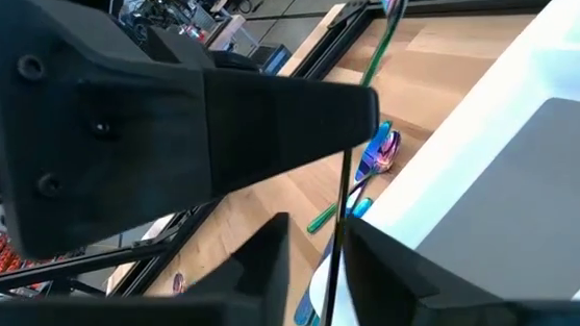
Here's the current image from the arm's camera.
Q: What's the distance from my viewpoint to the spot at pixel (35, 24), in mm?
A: Depth: 68 millimetres.
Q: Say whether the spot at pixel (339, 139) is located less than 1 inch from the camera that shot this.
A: no
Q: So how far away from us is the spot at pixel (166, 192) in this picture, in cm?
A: Around 7.9 centimetres.
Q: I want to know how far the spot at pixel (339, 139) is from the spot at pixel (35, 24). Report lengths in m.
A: I'd say 0.067 metres.
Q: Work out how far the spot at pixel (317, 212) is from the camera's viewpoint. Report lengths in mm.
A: Roughly 372 millimetres.
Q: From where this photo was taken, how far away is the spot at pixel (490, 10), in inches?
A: Maybe 14.1 inches.
